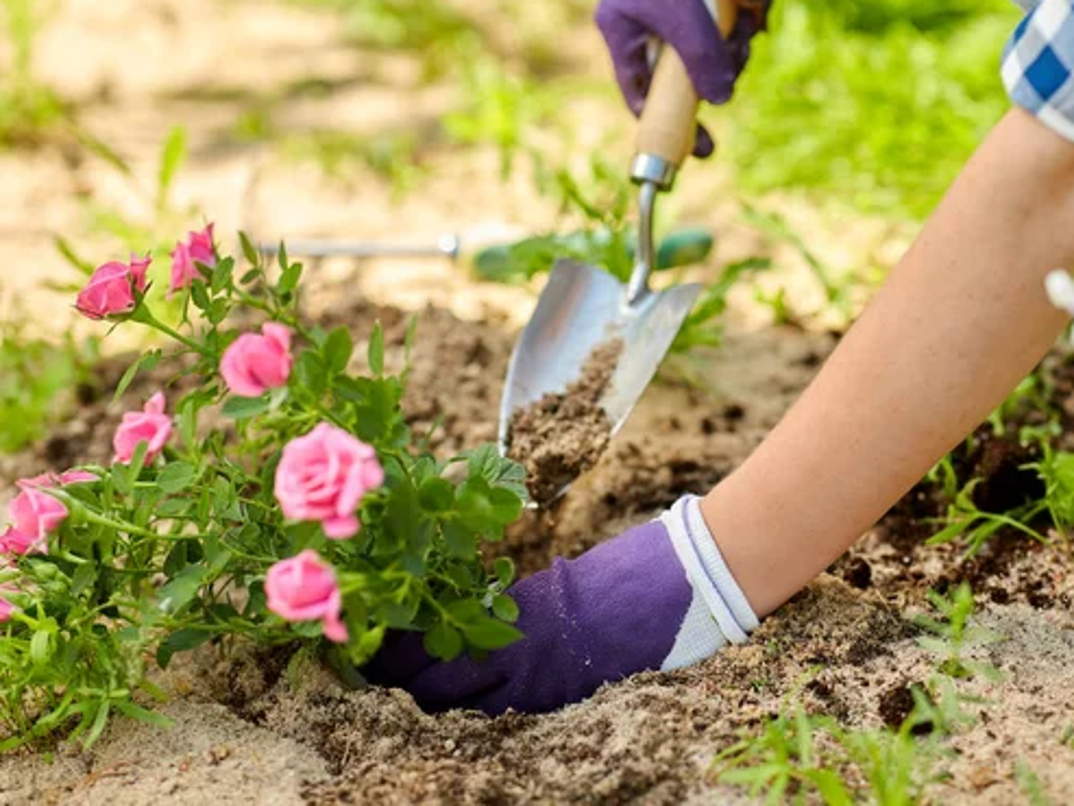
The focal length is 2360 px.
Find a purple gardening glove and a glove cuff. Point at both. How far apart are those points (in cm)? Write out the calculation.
Purple gardening glove: at (591, 624), depth ~ 105.7 cm
Glove cuff: at (709, 589), depth ~ 105.0 cm
Difference across the image ~ 5.5 cm
Depth difference = 105.7 - 105.0 = 0.7 cm
Distance = sqrt(difference across the image**2 + depth difference**2) = sqrt(5.5**2 + 0.7**2) = 5.5 cm
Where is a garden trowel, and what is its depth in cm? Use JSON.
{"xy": [604, 297], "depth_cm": 128.4}
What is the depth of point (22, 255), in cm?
156.2
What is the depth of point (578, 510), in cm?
123.4
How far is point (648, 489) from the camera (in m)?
1.246
